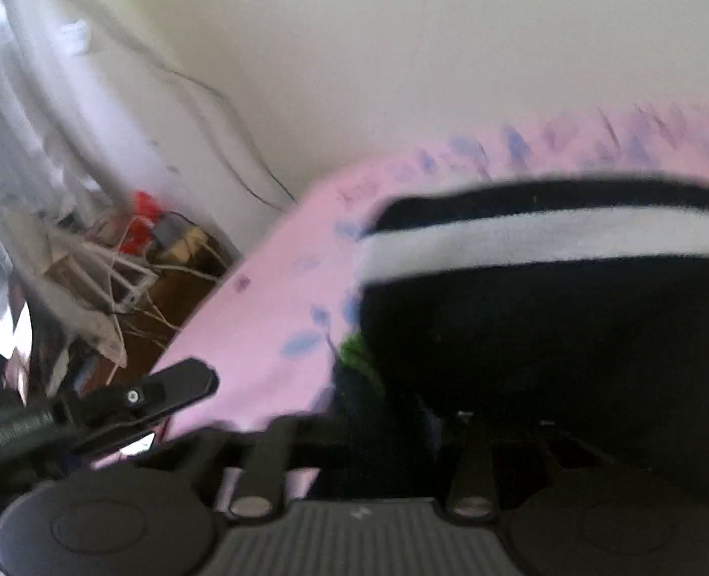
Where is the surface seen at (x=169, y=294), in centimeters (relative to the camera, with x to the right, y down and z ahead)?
(-34.0, 0.8, 63.0)

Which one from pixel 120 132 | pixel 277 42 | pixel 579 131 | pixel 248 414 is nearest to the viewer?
pixel 248 414

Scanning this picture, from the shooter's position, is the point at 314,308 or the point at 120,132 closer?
the point at 314,308

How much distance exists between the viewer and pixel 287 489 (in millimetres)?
62

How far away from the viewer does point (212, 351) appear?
1.238 feet

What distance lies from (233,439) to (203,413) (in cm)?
26.0

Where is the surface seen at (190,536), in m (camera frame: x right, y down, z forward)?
(-0.025, 0.037, 0.044)

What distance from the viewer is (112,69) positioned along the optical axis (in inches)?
19.03

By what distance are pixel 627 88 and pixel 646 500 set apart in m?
0.383

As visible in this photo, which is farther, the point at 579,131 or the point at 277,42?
the point at 277,42

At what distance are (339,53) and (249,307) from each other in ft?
1.118

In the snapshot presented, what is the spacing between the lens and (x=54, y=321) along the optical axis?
655 millimetres

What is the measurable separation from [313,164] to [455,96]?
291 millimetres

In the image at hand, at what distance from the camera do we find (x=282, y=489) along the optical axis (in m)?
0.061

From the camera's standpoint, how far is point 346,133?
0.524 m

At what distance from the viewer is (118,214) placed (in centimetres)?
75.9

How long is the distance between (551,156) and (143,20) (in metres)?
0.725

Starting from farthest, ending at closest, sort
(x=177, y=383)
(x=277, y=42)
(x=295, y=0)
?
(x=277, y=42) → (x=295, y=0) → (x=177, y=383)

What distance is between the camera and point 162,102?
550 mm

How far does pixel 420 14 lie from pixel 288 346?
371 millimetres

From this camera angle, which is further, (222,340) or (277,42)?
(277,42)

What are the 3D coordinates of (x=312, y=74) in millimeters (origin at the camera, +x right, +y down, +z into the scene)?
(-61, -303, 468)

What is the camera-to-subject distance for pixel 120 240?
0.685m
